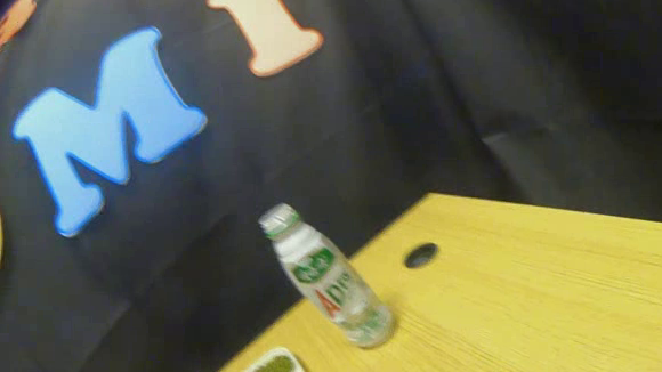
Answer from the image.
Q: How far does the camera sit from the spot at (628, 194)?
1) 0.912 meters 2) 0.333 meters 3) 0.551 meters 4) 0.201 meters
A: 3
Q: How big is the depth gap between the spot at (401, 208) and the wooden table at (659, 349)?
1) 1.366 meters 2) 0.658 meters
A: 2
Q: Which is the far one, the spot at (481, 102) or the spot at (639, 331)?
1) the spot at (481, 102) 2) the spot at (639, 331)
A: 1
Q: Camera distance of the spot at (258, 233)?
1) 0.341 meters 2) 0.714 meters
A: 2
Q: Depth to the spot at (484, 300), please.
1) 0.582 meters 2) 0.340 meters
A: 2
